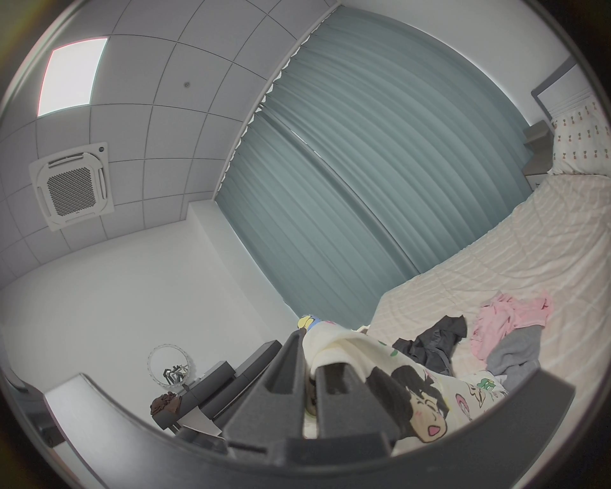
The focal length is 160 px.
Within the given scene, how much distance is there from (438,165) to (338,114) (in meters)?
0.97

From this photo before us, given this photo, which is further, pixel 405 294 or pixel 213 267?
pixel 213 267

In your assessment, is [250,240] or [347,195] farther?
[250,240]

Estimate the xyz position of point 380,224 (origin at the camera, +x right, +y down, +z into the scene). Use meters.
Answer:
(0.660, -0.176, 1.357)

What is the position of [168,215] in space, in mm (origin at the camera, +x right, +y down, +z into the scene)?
(-2119, -462, 2086)

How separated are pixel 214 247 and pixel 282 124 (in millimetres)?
1786

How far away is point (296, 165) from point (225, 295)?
1963 millimetres

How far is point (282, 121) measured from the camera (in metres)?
1.54

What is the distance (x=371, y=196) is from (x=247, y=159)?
63.90 inches

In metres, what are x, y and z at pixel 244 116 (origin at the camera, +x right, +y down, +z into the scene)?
(-0.761, -1.615, 1.676)

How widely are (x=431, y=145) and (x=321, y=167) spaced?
98.0 cm

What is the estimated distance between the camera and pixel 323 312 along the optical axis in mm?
2015

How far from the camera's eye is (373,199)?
4.388ft

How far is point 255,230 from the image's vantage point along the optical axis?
2.22m

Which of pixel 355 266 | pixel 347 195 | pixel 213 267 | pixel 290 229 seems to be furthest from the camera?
pixel 213 267

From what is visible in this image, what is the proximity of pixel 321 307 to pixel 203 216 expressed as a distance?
2.16 metres

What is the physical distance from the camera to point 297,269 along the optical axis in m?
2.02

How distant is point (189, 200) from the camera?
2192 mm

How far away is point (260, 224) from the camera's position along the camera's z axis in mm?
2136

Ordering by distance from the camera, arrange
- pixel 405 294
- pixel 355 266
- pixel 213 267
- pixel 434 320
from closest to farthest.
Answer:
pixel 434 320 → pixel 405 294 → pixel 355 266 → pixel 213 267

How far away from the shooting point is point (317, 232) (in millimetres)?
1733

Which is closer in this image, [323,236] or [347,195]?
[347,195]

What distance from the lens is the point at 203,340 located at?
1644 millimetres
